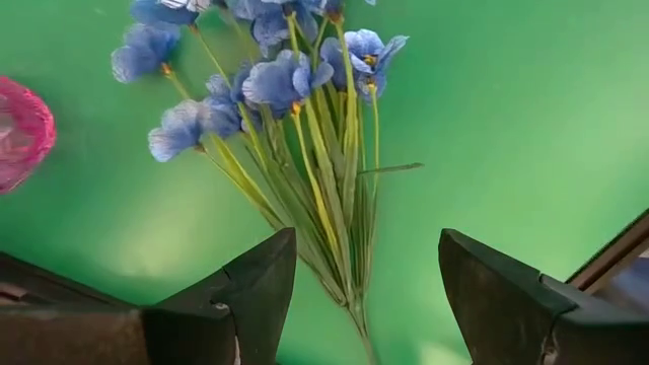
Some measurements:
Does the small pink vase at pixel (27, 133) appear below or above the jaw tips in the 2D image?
In the 2D image, the small pink vase at pixel (27, 133) is above the jaw tips.
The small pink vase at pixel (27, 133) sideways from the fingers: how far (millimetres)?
For the small pink vase at pixel (27, 133): 147 millimetres to the left.
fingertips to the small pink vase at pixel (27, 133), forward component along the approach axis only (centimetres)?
That'd be 5 centimetres.
